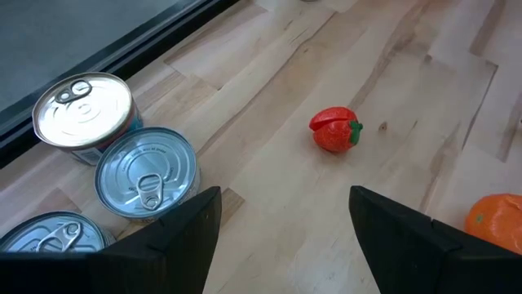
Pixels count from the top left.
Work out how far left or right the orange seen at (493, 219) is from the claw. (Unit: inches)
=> Maybe 6.9 in to the right.
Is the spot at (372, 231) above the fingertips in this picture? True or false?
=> False.
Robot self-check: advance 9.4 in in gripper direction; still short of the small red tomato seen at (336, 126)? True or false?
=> False.
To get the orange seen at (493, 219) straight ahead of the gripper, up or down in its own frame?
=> Move the gripper down.
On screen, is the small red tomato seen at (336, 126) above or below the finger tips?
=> In the image, the small red tomato seen at (336, 126) is above the finger tips.
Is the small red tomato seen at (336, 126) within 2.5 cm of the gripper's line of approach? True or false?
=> False.
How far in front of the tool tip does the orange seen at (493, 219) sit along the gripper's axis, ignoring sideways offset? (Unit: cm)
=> About 8.3 cm.
